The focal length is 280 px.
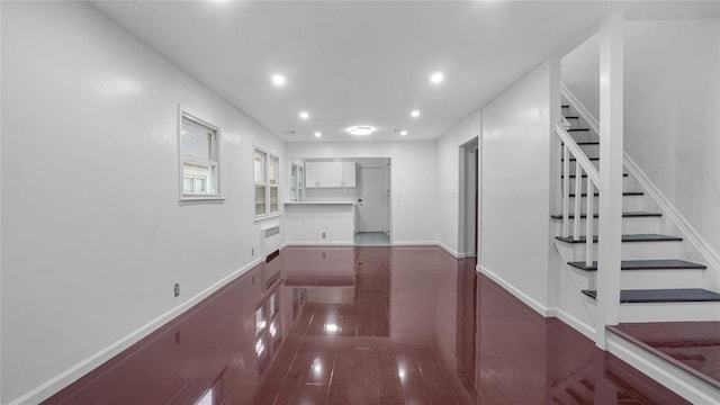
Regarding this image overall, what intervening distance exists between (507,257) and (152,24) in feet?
13.7

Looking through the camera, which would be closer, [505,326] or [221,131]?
[505,326]

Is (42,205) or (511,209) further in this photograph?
(511,209)

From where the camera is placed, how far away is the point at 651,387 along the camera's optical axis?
170cm

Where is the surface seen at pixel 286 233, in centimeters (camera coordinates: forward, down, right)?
(679, 74, -177)

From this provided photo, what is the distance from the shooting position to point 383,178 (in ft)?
30.2

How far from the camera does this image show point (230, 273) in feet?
12.7

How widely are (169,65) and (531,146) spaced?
147 inches

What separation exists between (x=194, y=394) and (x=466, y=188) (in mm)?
5071

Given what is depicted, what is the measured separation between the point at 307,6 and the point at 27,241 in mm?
2193

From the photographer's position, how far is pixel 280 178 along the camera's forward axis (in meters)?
6.49

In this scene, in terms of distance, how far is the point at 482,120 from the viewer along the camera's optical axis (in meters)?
4.25

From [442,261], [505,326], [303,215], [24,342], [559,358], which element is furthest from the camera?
[303,215]

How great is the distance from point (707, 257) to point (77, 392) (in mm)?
4630

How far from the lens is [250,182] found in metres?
4.66

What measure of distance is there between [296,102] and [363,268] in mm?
2781

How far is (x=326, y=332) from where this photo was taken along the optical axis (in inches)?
98.0

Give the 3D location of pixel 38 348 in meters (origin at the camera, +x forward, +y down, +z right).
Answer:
(1.59, 0.82, -1.80)

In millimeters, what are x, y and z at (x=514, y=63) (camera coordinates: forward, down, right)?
(2814, -1382, 1539)

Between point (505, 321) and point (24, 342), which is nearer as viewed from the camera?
point (24, 342)

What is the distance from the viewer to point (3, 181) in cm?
146

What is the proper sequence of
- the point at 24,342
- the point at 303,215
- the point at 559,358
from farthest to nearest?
1. the point at 303,215
2. the point at 559,358
3. the point at 24,342

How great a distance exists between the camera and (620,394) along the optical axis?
1654 mm
